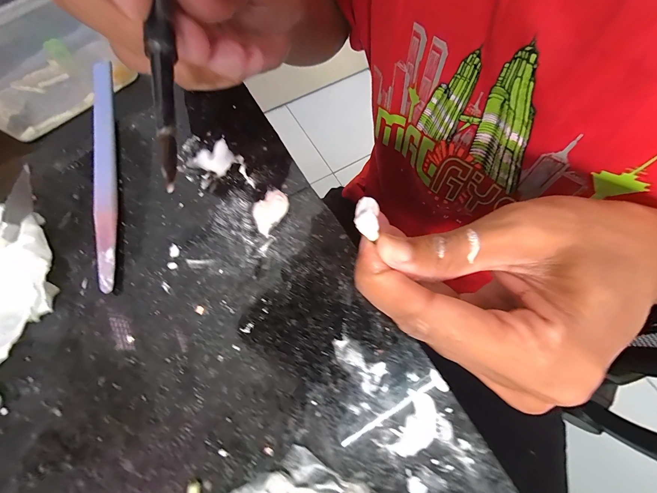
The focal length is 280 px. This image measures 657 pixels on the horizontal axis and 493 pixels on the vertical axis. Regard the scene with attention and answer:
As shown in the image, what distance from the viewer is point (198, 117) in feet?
0.501

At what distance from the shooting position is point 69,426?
0.101 metres

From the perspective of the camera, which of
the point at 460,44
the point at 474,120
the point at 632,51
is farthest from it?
the point at 474,120

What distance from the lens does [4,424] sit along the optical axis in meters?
0.101

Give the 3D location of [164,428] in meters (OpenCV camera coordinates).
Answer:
(-0.058, 0.064, 0.100)

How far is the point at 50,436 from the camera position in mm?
100

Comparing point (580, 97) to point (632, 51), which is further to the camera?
point (580, 97)

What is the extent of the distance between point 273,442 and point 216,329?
4.5 centimetres

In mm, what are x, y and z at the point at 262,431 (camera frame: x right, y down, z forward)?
(-23, 64, 99)

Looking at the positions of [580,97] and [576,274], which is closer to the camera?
[576,274]

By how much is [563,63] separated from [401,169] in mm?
181

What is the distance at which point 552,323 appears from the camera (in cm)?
8.8

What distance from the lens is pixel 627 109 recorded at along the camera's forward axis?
13.0 cm

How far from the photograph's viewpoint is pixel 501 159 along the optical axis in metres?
0.194

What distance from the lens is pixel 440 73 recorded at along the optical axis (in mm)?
192

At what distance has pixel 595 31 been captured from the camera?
12.0 cm

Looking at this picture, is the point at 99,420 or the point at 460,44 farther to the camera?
the point at 460,44

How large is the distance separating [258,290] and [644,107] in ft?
0.614

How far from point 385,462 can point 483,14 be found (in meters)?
0.211

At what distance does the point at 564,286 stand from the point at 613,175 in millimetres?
109

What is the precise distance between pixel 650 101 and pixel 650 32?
0.028 meters

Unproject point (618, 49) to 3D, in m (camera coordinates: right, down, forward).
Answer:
(0.121, -0.083, 0.119)

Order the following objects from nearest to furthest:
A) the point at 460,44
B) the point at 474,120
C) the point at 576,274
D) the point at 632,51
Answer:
the point at 576,274 < the point at 632,51 < the point at 460,44 < the point at 474,120
